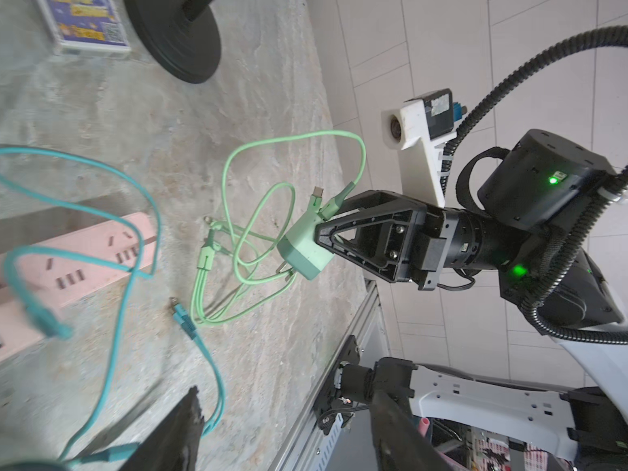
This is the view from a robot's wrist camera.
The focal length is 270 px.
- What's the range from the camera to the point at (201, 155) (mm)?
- In this image, the depth of the point at (201, 155) is roughly 312 mm.
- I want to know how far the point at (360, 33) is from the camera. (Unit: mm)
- As far as I can tell, the point at (360, 33) is 591 mm from the camera.
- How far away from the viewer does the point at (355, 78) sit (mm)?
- From the viewpoint of this photo, the point at (355, 78) is 625 mm away.
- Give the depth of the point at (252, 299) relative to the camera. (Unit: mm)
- The distance between the lens and the point at (252, 299) is 368 mm.
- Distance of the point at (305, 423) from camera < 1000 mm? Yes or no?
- yes
